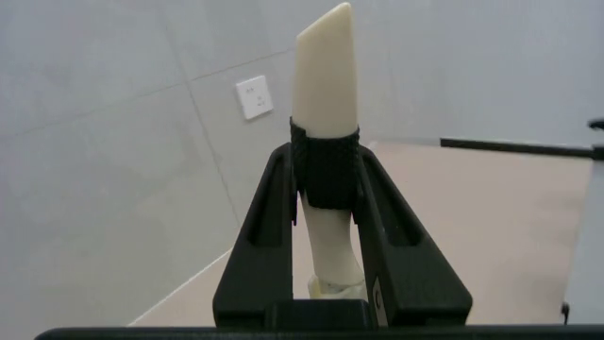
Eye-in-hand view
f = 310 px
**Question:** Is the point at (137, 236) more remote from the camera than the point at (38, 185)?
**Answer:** Yes.

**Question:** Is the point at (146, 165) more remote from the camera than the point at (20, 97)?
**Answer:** Yes.

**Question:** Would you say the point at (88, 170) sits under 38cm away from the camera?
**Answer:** No.

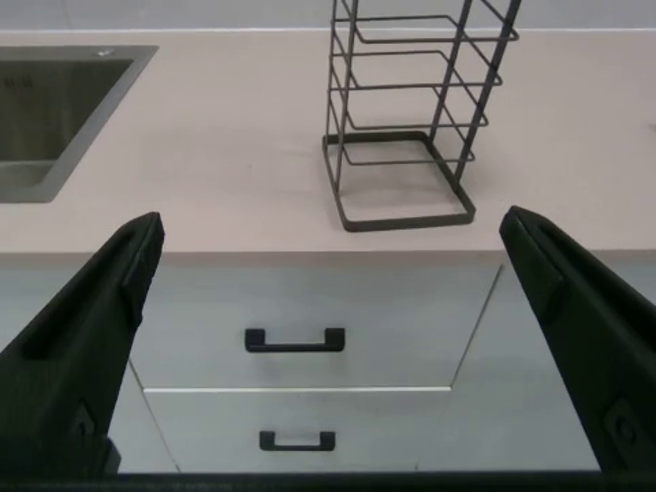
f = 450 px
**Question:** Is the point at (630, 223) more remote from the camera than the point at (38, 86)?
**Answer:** No.

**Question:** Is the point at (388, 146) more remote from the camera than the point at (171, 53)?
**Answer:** No.

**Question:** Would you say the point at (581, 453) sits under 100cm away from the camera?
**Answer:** Yes.

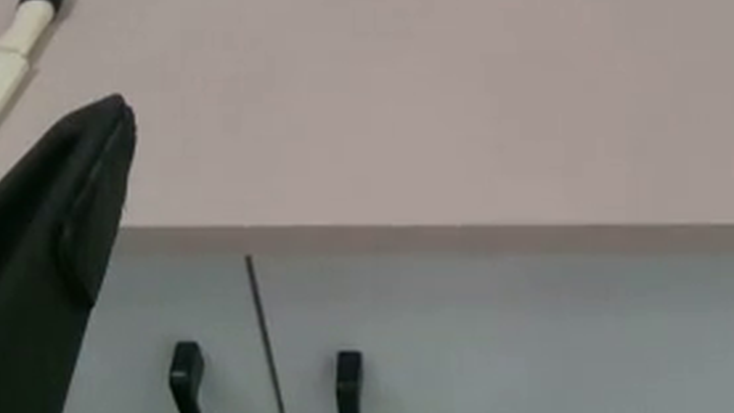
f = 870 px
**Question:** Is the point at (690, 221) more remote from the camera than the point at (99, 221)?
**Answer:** Yes.

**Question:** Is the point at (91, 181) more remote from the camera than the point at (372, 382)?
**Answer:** No.

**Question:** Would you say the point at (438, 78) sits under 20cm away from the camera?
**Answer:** No.

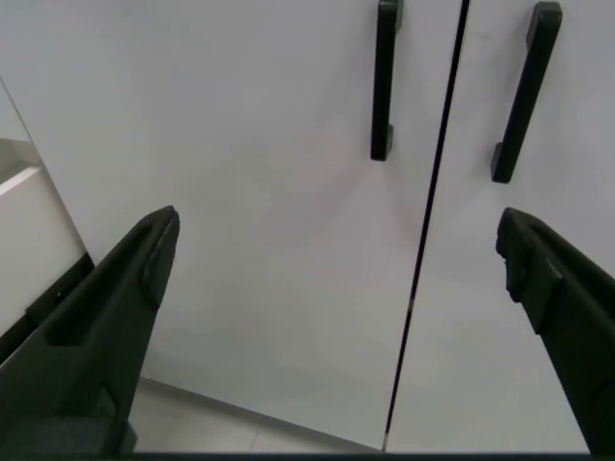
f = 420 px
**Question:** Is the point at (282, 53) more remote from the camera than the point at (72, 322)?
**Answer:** Yes.

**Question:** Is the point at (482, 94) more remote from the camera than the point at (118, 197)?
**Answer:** No.

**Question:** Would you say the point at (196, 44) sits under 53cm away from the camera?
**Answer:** Yes.

